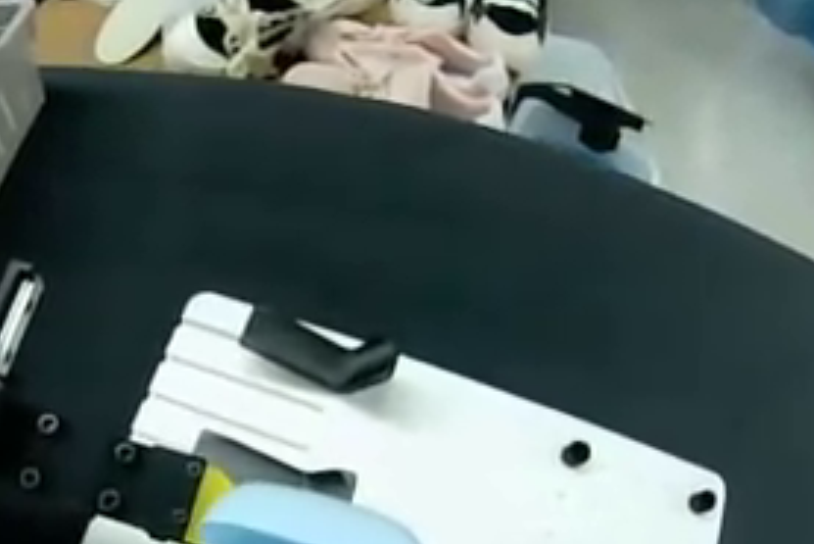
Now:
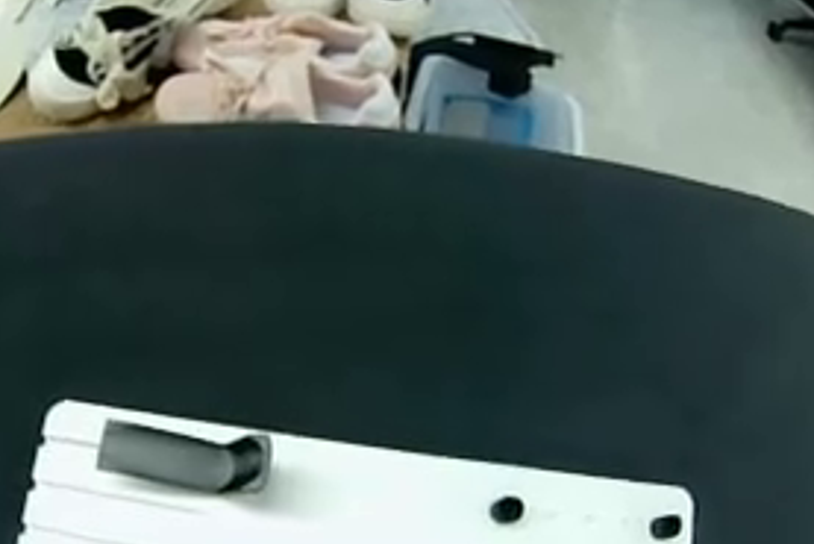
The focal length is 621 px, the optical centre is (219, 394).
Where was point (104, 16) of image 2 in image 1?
out of view
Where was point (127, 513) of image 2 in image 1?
[248, 397]
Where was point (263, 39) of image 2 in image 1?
[390, 45]
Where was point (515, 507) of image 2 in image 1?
[583, 452]
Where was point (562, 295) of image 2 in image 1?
[637, 295]
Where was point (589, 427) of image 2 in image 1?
[647, 406]
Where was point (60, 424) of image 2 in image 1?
[200, 311]
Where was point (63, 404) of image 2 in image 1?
[204, 295]
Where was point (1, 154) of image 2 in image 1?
[160, 83]
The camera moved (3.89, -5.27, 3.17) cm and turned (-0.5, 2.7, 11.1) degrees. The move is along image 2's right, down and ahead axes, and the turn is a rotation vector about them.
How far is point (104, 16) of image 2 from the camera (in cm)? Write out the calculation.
Same point in image 1: out of view, so can't triangulate
Depth by eye ≈ 55.5 cm
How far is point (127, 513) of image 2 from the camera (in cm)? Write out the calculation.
Same point in image 1: (248, 397)
Lens distortion: small
With the camera's turn undone = (248, 397) rotated by (0.5, -2.7, -11.1) degrees = (218, 389)
Disparity in y = 389 - 513 = -124 px
Pixels from centre = 389 - 394 = -5 px
Depth = (focal length · move down - pixels from centre · move ahead) / disparity = (621 · (-5.27) - (-5) · 3.17) / (-124) = (-3272.67 - (-15.85)) / (-124) = -3256.82 / (-124) = 26.3 cm
